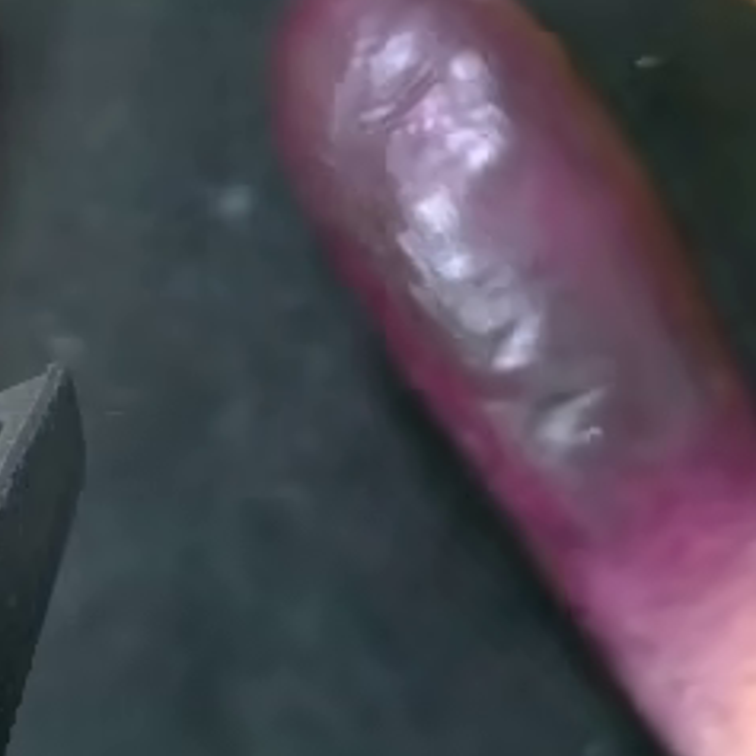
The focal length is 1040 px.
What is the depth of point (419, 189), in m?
0.131
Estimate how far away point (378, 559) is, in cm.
16.5
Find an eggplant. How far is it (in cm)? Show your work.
Position in the image: (547, 326)
Edges: (522, 535), (751, 402)
Size in the image = sqrt((751 - 522)^2 + (535 - 402)^2) = 265 px
Actual size: about 3.4 cm
Depth = focal length * actual size / size in the image = 1040 * 3.4 / 265 = 13.3 cm
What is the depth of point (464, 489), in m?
0.164
